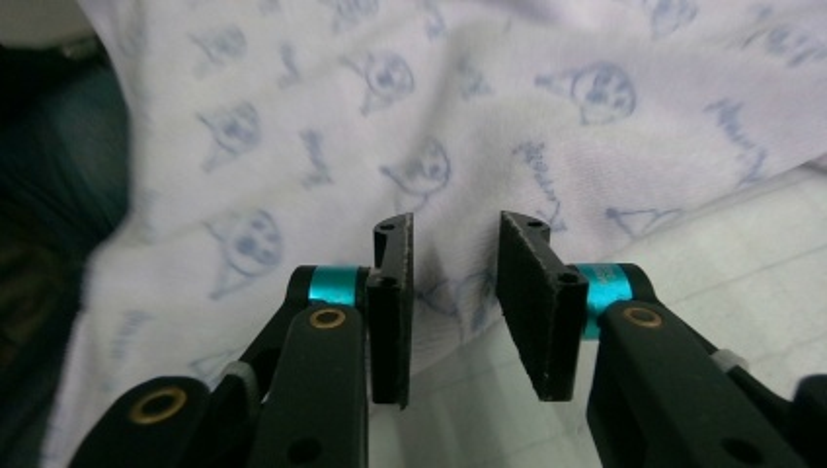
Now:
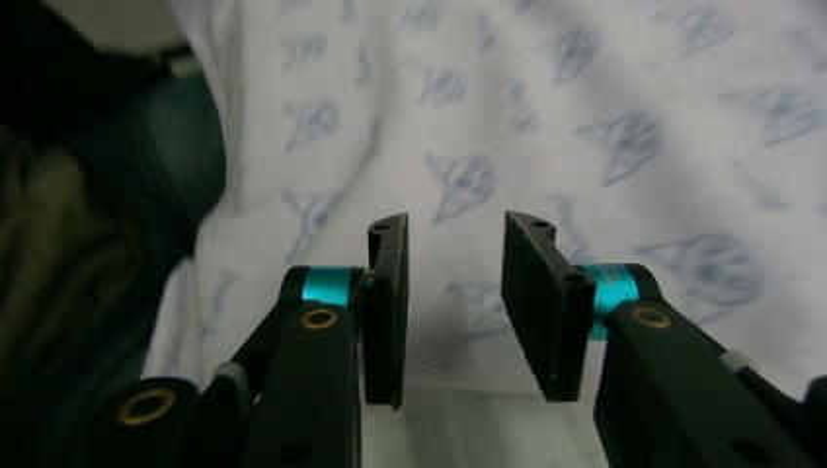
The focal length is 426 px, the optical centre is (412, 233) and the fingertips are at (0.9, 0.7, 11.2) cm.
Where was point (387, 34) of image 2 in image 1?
[317, 24]
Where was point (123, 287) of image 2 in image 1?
[38, 323]
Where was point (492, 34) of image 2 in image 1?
[440, 18]
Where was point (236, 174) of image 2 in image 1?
[144, 199]
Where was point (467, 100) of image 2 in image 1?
[418, 93]
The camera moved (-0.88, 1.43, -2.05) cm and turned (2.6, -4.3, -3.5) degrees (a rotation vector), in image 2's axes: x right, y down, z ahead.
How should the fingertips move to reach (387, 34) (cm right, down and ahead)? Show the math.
Same point in image 1: (317, 24)
Lens distortion: small
Corrected for the turn = (317, 24) rotated by (-2.6, 4.3, 3.5) degrees = (364, 46)
Parallax in x = 364 - 387 = -23 px
Pixels from centre = 364 - 412 = -48 px
Depth = (focal length × move right - pixels from centre × move ahead) / parallax = (426 × (-0.88) - (-48) × (-2.05)) / (-23) = (-374.88 - 98.4) / (-23) = -473.28 / (-23) = 20.6 cm
Right of the camera = (x - centre x) × depth / focal length = (387 - 412) × 20.6 / 426 = -1.2 cm
Down from the camera = (y - centre y) × depth / focal length = (34 - 233) × 20.6 / 426 = -9.6 cm
From the fingertips = (right, down, depth) - fingertips = (-1.2, -9.6, 20.6) - (0.9, 0.7, 11.2) = (-2.1, -10.3, 9.4) cm
Between the fingers? no
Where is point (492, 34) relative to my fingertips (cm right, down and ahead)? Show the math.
Same point in image 1: (440, 18)
Lens distortion: small, but there's too little parallax to triangulate reliably
Depth ≈ 19.2 cm
Right of the camera = (x - centre x) × depth / focal length = (492 - 412) × 19.2 / 426 = 3.6 cm
Down from the camera = (y - centre y) × depth / focal length = (34 - 233) × 19.2 / 426 = -9.0 cm
From the fingertips = (right, down, depth) - fingertips = (3.6, -9.0, 19.2) - (0.9, 0.7, 11.2) = (2.7, -9.7, 8.0) cm
Between the fingers? no
